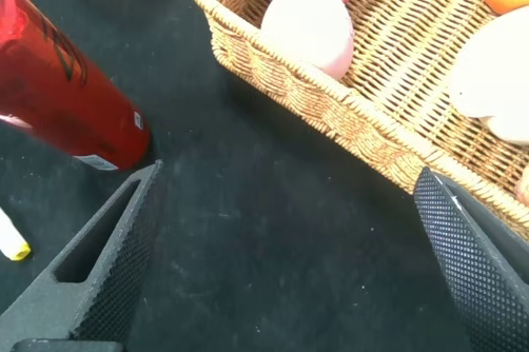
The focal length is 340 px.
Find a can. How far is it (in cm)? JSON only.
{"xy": [36, 90], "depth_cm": 15.4}
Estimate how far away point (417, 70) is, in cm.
25.7
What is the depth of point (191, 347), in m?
0.231
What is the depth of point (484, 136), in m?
0.243
